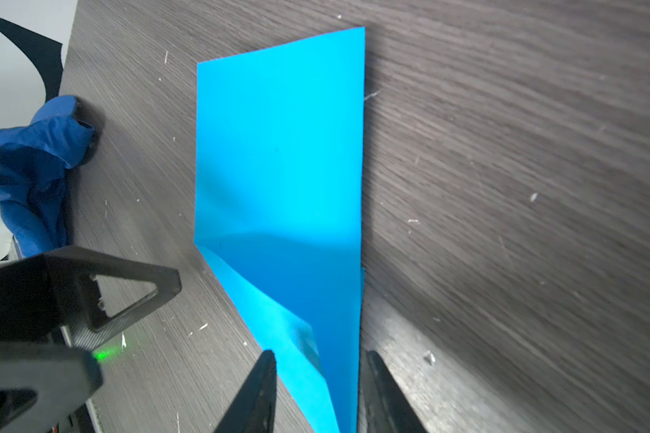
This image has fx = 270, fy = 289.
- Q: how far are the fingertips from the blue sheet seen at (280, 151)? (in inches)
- The straight-line distance between the gripper tips and the blue sheet is 4 in.
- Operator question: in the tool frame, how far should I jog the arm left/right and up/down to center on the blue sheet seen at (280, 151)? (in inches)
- Aligning the claw with the blue sheet seen at (280, 151) in the gripper's own frame takes 1 in left and 2 in up.
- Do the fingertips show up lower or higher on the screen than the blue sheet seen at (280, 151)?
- The fingertips are lower in the frame.
